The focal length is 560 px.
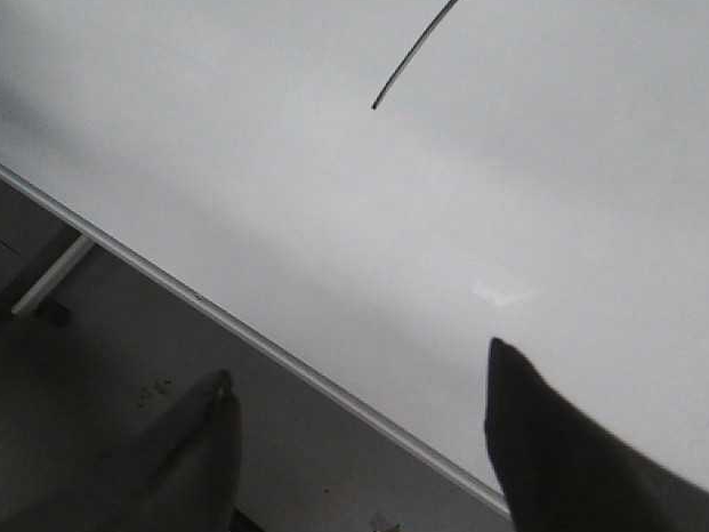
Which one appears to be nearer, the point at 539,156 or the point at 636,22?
the point at 636,22

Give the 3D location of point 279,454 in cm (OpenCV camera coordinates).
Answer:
(-14.2, 35.5, 107.0)

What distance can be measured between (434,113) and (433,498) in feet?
2.960

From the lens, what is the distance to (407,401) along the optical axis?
0.436 metres

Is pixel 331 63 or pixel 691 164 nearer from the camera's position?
pixel 691 164

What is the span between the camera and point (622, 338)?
313 millimetres

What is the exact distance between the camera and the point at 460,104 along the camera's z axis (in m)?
0.301

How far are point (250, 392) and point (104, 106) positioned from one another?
0.759 meters

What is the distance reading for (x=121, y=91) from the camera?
42.8 cm

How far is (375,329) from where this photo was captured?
41.4 centimetres

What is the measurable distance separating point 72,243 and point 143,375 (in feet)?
1.009

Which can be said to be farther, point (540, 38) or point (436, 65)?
point (436, 65)

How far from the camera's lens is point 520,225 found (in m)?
0.314

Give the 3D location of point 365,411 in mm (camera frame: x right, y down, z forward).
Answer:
(9, 120, 466)

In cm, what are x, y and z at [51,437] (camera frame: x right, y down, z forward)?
(-57.2, 32.5, 108.2)

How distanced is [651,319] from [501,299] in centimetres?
8.0

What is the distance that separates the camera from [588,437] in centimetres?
8.3

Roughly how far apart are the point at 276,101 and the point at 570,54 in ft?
0.592

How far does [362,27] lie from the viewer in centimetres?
30.9

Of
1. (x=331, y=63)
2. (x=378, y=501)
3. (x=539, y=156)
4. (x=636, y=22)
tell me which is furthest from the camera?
(x=378, y=501)

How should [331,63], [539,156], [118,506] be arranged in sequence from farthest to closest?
[331,63] → [539,156] → [118,506]

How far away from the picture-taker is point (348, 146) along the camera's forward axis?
350mm
